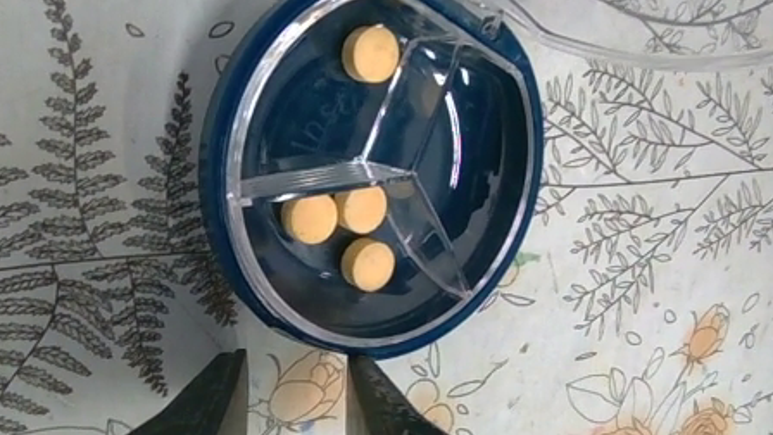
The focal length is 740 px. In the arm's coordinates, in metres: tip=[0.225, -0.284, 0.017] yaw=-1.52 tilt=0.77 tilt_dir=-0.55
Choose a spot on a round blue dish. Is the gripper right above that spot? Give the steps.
Round blue dish: pixel (435, 135)
Where the gripper would land: (274, 357)
Error right in the picture ≈ 0.027 m
Error up in the picture ≈ 0.047 m
Picture right, in the arm's axes = (cos(yaw), sin(yaw)) = (cos(-1.52), sin(-1.52)) = (0.051, -0.999)
Picture up, in the arm's axes = (-sin(yaw), cos(yaw)) = (0.999, 0.051)
Move = error right × picture right + error up × picture up = 0.027 × (0.051, -0.999) + 0.047 × (0.999, 0.051) = (0.048, -0.025) m
New position = tip + move = (0.225, -0.284) + (0.048, -0.025) = (0.273, -0.309) m
Distance to move = √(0.048² + (-0.025)²) = 0.054 m
Lined up (within 0.02 m)? 0.054 ≥ 0.02, so no
